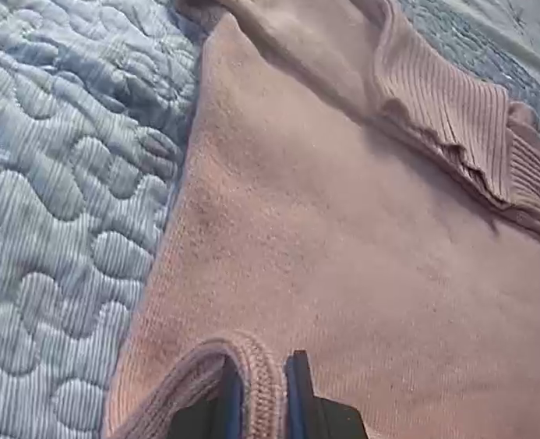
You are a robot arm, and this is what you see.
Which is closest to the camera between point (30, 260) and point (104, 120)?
Point (30, 260)
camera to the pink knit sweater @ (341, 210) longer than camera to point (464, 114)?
No
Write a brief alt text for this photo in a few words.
Pink knit sweater on a blue quilted bedspread
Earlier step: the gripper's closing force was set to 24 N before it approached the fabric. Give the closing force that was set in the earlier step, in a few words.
24 N
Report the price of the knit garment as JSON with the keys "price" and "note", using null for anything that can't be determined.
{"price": null, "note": "The photo doesn't show what the garment cost, so I can't tell."}
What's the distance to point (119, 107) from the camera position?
0.225 meters
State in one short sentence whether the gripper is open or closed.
The gripper is closed on a fold of ribbed knit fabric.
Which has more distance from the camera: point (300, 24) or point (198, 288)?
Point (300, 24)
